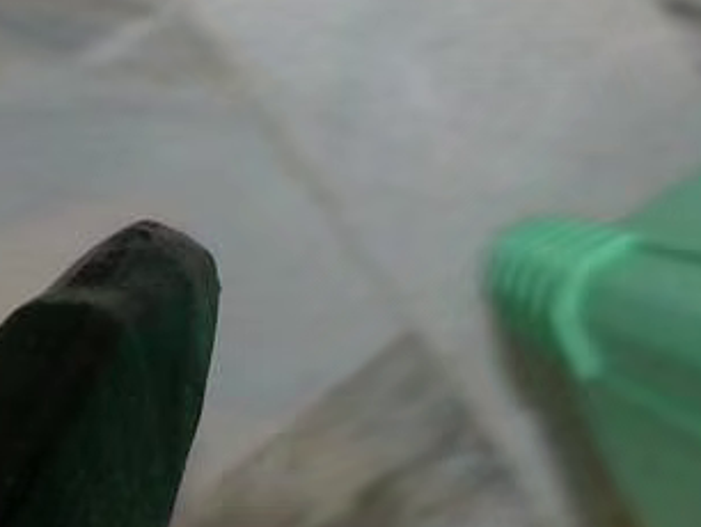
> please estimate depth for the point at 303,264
~66.3 cm
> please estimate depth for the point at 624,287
~47.1 cm
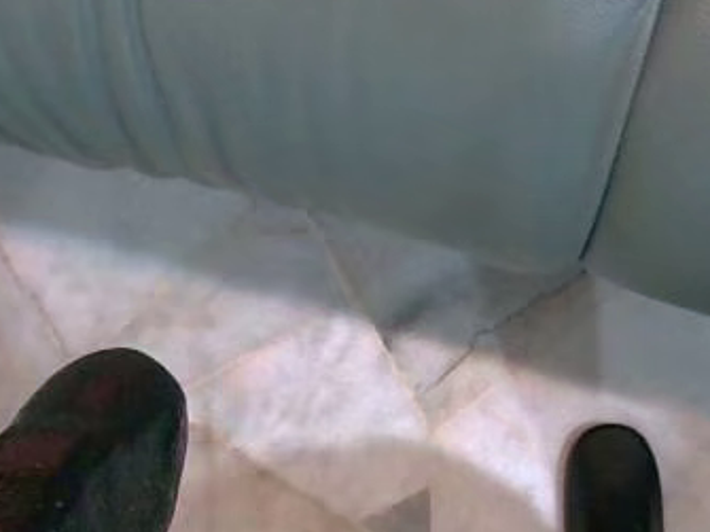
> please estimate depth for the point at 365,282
~69.4 cm
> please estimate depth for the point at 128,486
~8.1 cm
